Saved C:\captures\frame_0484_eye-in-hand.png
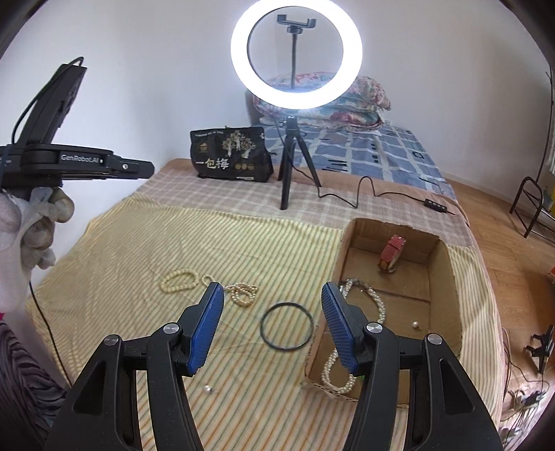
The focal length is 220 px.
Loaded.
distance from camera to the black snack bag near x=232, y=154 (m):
0.547
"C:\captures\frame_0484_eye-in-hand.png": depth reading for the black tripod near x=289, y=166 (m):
0.454
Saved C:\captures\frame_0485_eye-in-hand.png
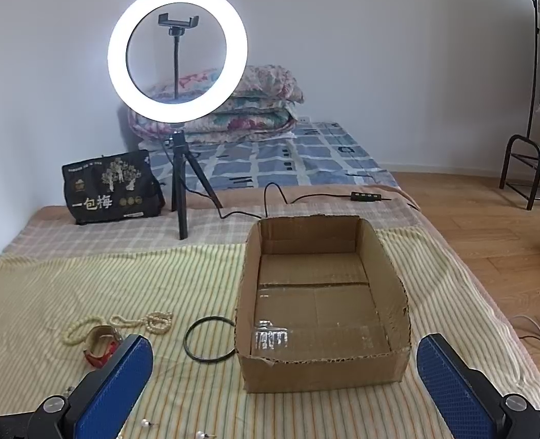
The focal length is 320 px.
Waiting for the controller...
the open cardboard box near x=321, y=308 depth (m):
0.378
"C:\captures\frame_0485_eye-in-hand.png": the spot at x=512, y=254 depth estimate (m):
0.996
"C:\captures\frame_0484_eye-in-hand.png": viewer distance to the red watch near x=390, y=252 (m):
0.275
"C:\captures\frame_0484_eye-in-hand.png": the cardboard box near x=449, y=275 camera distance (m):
0.229
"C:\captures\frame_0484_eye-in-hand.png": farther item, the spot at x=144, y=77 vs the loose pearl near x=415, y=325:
spot at x=144, y=77
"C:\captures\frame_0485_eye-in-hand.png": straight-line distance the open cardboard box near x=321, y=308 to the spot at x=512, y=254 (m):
1.102
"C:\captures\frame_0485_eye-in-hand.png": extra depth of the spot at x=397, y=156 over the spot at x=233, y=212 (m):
1.171
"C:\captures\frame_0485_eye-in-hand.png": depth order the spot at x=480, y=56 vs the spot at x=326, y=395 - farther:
spot at x=480, y=56
